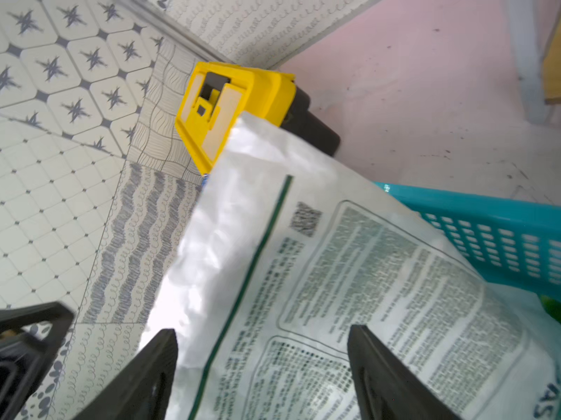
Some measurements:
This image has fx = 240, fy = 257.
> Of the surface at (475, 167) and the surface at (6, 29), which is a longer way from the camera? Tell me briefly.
The farther one is the surface at (6, 29).
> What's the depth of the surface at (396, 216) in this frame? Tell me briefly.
It's 13.9 cm away.
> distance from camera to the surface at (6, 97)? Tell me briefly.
39.1 cm, roughly.
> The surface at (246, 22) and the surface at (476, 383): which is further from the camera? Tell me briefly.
The more distant is the surface at (246, 22).
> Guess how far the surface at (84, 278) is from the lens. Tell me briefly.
Close to 48.4 cm.
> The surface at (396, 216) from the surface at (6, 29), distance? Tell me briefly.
~70.2 cm
